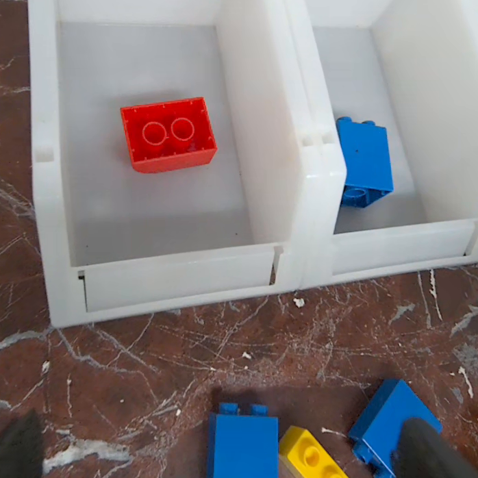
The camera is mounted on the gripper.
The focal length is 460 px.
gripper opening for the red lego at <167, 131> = 4.7 centimetres
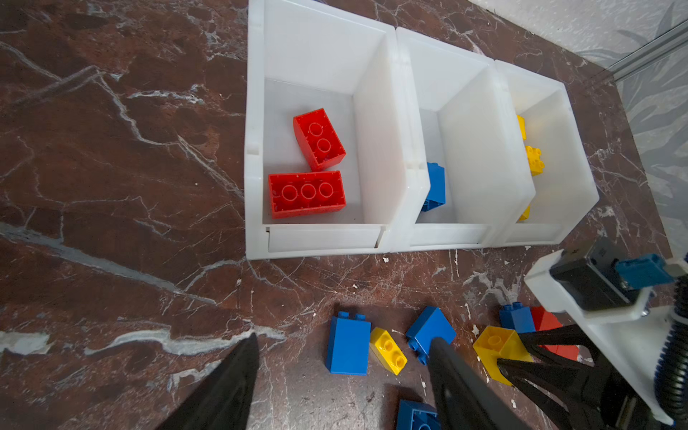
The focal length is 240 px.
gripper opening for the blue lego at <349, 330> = 3.4 centimetres
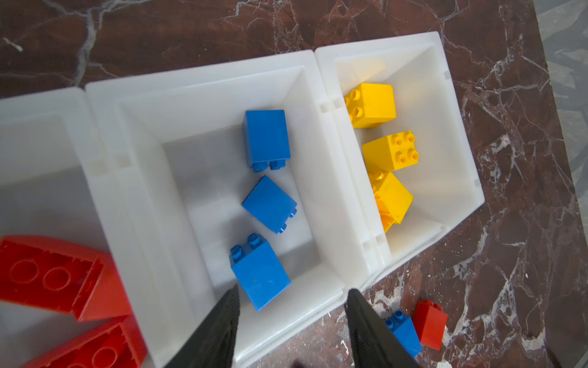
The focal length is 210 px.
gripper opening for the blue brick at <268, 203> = 3.9 centimetres
